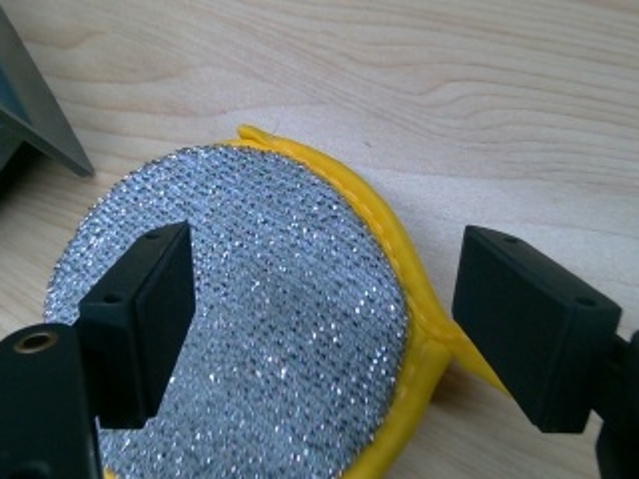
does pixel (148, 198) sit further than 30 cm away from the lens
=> Nope.
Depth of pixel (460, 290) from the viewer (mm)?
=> 104 mm.
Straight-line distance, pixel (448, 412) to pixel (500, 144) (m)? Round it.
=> 0.09 m.
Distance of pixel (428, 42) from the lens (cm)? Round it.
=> 17 cm.
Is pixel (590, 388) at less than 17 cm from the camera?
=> Yep.
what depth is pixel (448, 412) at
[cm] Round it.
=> 14 cm.
